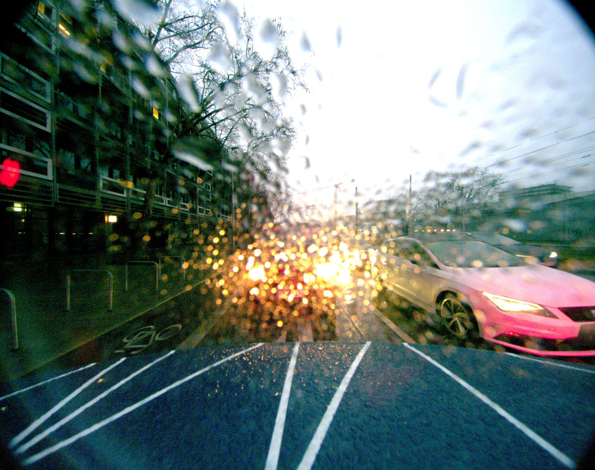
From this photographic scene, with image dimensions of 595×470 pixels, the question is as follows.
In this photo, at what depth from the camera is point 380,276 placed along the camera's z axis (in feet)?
17.0

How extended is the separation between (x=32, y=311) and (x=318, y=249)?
21.8ft

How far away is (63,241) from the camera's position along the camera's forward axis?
1592cm

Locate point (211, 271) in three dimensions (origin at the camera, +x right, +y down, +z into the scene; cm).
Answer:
(-419, 163, 1010)

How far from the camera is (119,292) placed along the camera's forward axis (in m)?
6.28

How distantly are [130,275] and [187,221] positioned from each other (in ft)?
68.9

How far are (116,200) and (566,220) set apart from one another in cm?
5656

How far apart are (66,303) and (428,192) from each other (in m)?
66.2

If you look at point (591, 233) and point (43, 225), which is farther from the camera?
point (591, 233)

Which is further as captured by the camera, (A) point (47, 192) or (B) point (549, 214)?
(B) point (549, 214)

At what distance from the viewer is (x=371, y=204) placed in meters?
32.5

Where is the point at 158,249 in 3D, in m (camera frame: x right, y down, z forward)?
(-14.56, 1.27, 21.72)

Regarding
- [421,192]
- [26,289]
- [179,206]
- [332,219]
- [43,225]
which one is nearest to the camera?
[26,289]

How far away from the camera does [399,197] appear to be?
67189 millimetres

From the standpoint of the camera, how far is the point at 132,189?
16601 millimetres

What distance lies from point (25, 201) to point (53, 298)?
31.6ft

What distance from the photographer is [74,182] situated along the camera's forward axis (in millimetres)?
13101

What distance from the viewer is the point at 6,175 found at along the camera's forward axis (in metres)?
9.23

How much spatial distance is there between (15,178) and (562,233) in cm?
5843

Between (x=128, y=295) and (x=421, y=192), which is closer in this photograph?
(x=128, y=295)

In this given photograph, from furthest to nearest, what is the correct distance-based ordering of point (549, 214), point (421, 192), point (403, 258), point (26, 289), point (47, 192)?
point (421, 192)
point (549, 214)
point (47, 192)
point (26, 289)
point (403, 258)

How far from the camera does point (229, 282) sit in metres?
7.81

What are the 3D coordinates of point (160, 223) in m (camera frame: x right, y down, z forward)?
(-15.36, -1.50, 23.22)
